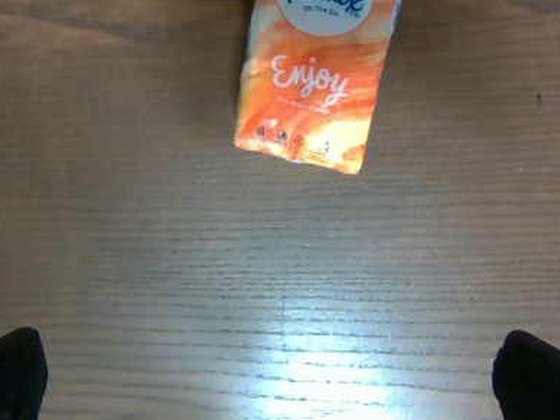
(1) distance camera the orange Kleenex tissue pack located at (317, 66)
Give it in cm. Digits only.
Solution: 17
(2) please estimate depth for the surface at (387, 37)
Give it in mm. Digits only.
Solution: 173
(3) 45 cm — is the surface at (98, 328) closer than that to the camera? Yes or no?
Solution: yes
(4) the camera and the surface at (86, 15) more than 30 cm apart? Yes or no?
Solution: no
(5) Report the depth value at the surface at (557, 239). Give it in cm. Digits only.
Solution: 22
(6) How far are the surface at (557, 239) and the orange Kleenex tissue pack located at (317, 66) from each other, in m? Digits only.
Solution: 0.14
